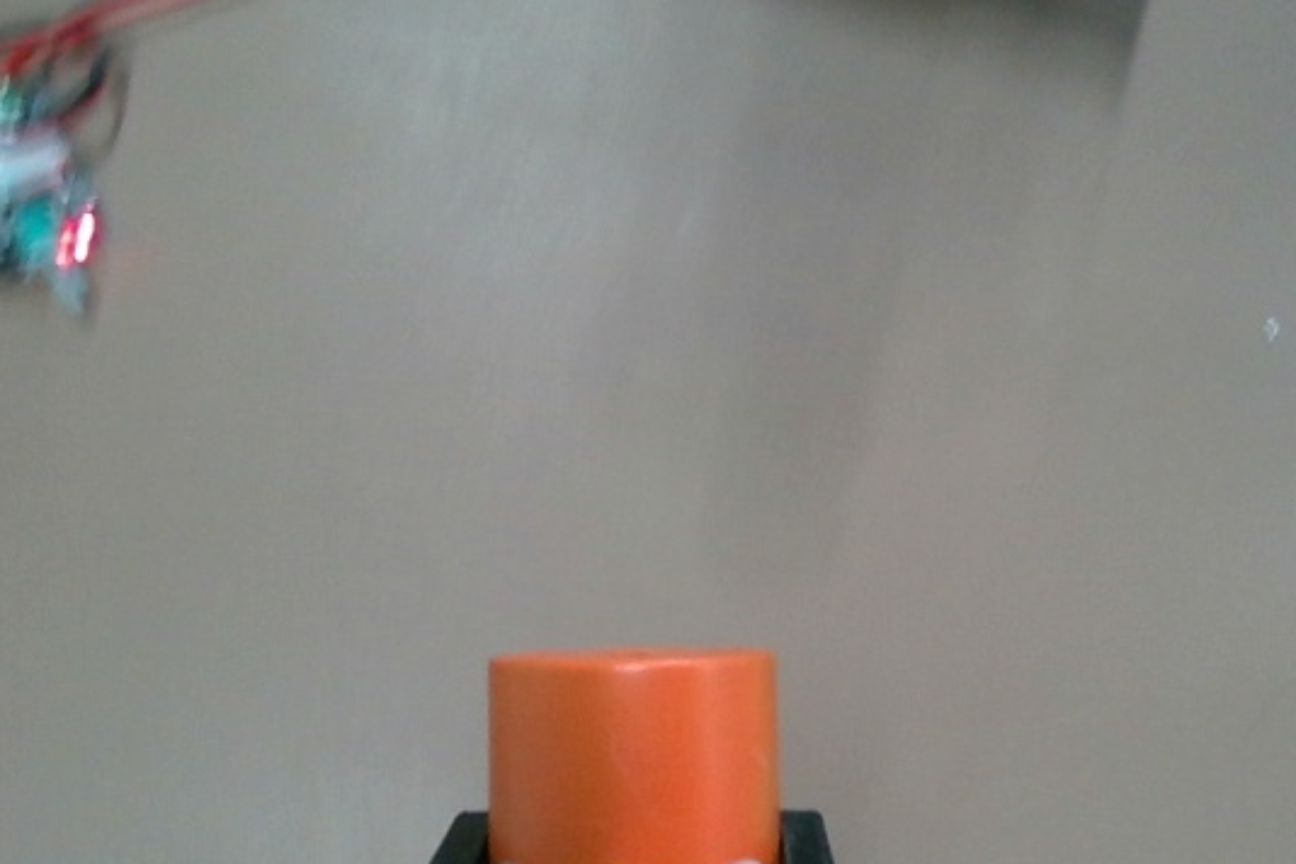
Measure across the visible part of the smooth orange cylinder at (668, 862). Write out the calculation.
True span ~ 4.1 cm
Endpoints: (493, 862), (777, 862)
Span in pixels = 777 - 493 = 284 px
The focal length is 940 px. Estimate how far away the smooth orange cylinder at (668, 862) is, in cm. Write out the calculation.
Depth = focal length * true span / span in pixels = 940 * 4.1 / 284 = 13.6 cm
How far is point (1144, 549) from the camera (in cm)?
34.8
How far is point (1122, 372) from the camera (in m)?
0.34
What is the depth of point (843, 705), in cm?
33.5
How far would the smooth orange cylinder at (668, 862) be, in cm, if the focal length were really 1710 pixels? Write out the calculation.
Depth = focal length * true span / span in pixels = 1710 * 4.1 / 284 = 24.7 cm
